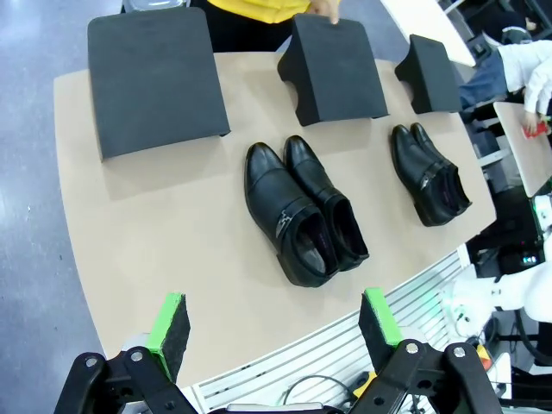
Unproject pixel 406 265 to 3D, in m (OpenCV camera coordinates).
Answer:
(0.306, 0.125, 0.680)

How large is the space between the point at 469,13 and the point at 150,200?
17.205 feet

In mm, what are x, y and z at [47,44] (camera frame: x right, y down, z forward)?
(-1248, -915, 1200)

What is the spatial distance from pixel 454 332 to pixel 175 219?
931 mm

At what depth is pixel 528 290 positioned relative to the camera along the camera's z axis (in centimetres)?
65.8

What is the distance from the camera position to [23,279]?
1.00m

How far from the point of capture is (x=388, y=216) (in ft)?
2.26

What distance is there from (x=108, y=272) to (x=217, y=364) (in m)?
0.23

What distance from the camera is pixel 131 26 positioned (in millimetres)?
418

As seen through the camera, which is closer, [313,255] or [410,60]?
[313,255]

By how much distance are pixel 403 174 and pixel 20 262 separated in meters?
1.47

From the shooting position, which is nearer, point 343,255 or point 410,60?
point 343,255

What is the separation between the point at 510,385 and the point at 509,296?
618 mm

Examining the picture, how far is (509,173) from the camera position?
8.577 ft

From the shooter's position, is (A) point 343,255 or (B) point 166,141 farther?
(A) point 343,255

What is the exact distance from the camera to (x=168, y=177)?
50.7 cm

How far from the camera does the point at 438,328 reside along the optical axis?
0.86 meters

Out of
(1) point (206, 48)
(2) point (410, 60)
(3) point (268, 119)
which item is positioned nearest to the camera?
(1) point (206, 48)

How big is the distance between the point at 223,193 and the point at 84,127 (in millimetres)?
280

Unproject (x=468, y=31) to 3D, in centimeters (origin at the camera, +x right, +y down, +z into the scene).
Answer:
(287.8, -268.1, 346.1)

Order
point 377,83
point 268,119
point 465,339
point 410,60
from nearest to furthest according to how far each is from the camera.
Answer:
point 268,119
point 377,83
point 410,60
point 465,339

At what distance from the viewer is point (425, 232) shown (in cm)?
73.5

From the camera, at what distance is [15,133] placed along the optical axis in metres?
1.09
